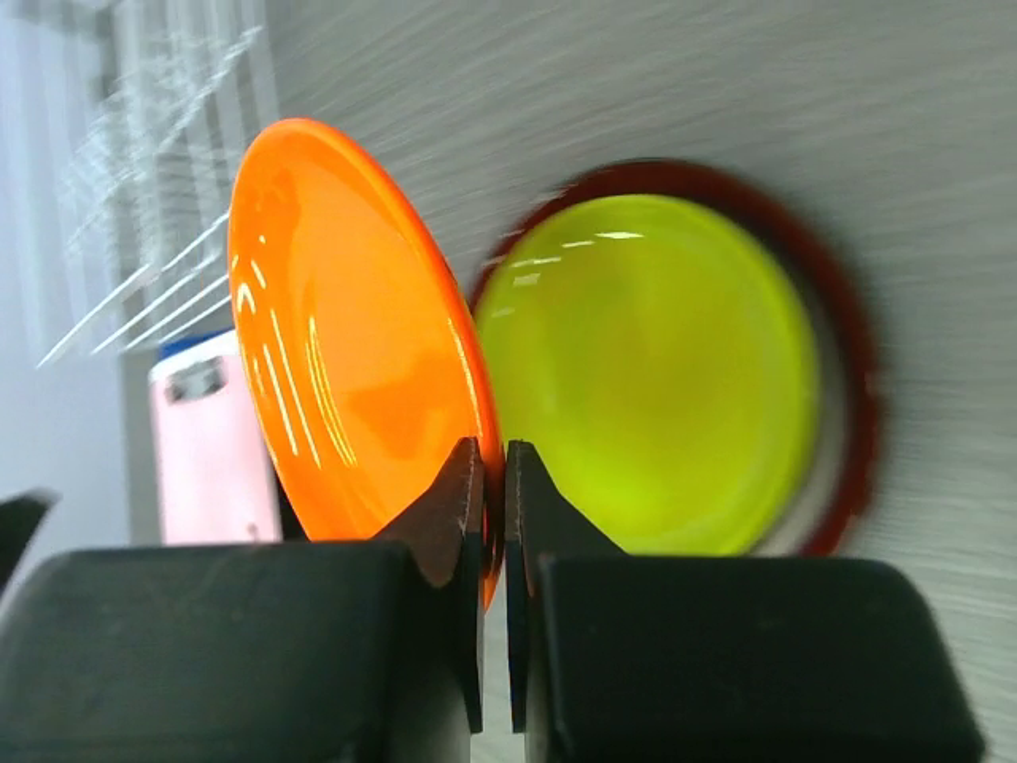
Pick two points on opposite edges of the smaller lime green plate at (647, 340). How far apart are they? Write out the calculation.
True span ≈ 14.9 cm
Opposite edges: (521, 239), (793, 492)
Span in pixels = √((793 − 521)² + (492 − 239)²) = 371 px
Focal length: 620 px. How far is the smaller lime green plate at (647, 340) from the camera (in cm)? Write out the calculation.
Depth = focal length × true span ÷ span in pixels = 620 × 14.9 ÷ 371 = 24.9 cm
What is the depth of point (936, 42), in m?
0.198
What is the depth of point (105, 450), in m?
0.744
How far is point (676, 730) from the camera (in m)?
0.029
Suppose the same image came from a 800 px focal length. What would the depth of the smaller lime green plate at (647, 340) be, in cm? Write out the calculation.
Depth = focal length × true span ÷ span in pixels = 800 × 14.9 ÷ 371 = 32.1 cm
